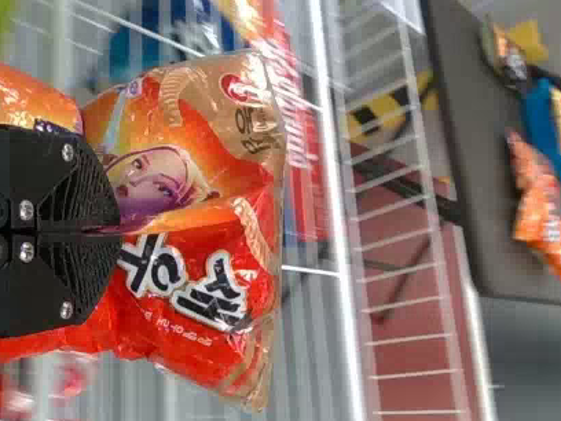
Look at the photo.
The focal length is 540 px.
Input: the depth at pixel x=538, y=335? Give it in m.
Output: 3.05 m
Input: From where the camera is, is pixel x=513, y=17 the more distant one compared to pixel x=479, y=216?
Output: yes
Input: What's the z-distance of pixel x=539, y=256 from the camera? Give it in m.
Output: 1.27 m
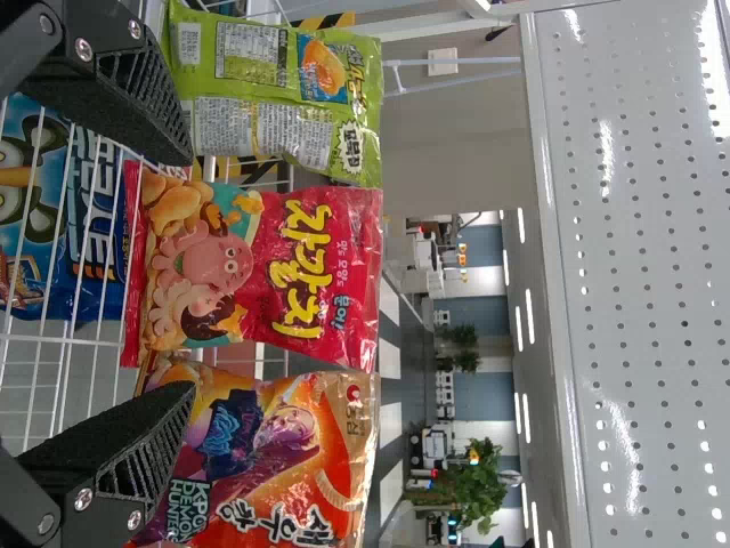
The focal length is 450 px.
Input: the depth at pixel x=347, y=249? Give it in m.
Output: 0.41 m
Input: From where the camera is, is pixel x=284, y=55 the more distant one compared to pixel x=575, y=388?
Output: yes
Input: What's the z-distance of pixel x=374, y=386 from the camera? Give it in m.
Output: 0.41 m
